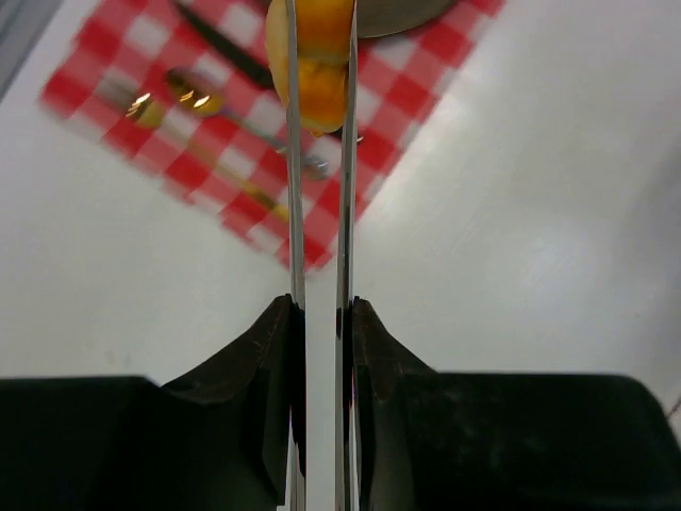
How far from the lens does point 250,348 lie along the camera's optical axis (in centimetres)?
9.7

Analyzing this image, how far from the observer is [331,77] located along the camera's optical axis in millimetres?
186

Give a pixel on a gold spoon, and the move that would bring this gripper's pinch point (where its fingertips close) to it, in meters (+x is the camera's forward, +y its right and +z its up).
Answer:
(192, 98), offset (0.230, -0.133, 0.163)

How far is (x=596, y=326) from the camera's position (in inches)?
15.65

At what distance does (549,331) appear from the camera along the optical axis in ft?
1.305

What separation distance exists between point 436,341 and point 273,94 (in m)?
0.276

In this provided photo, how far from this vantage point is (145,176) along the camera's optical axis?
1.268ft

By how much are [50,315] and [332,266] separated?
0.903 feet

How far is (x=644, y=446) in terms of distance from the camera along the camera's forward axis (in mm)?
31

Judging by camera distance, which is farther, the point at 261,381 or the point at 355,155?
the point at 355,155

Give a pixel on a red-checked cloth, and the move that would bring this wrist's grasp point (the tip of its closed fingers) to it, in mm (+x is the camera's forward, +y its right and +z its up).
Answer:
(229,181), offset (237, -100, 88)

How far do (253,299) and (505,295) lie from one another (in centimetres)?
23.9

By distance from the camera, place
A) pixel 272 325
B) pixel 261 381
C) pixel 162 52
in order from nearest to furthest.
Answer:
pixel 261 381, pixel 272 325, pixel 162 52

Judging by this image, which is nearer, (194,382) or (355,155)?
(194,382)

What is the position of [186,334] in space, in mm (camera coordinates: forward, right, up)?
(398, -151, -75)

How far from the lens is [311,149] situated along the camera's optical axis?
1.257ft

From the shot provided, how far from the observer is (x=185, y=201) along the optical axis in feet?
1.274

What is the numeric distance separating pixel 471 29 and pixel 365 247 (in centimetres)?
21.8

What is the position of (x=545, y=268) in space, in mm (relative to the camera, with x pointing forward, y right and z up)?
(394, 190, -12)
